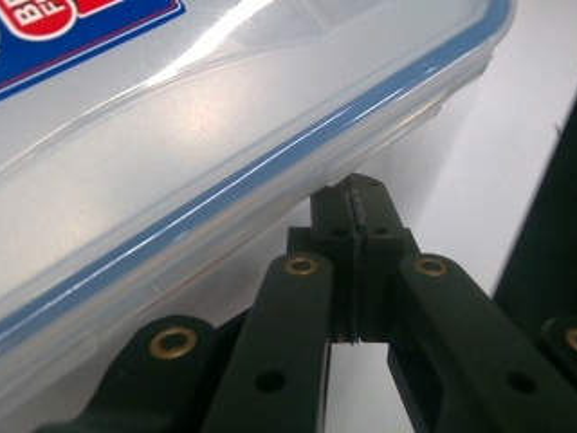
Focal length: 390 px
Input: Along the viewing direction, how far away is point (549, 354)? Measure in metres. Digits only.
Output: 0.057
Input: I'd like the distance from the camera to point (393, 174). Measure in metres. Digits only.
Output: 0.151
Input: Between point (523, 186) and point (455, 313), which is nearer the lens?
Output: point (455, 313)
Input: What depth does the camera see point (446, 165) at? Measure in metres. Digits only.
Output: 0.156
